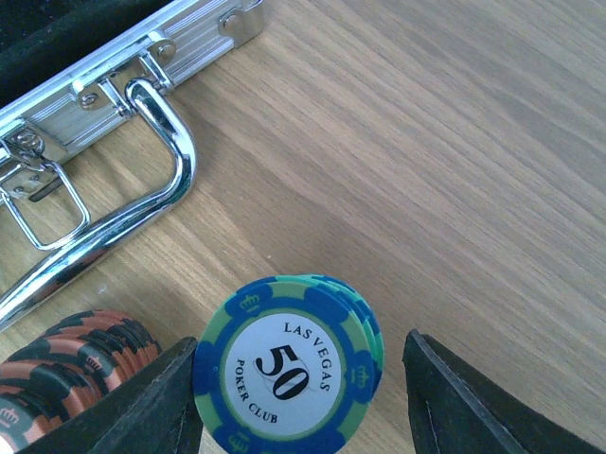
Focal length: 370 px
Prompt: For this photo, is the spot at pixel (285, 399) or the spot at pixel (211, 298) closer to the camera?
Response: The spot at pixel (285, 399)

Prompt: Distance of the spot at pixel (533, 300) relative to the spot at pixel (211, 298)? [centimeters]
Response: Approx. 11.3 cm

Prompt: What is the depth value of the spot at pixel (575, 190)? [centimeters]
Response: Approx. 13.8 cm

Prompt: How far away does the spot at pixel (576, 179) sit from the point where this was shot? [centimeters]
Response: Approx. 13.9 cm

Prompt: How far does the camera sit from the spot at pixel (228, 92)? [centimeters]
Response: Approx. 14.3 cm

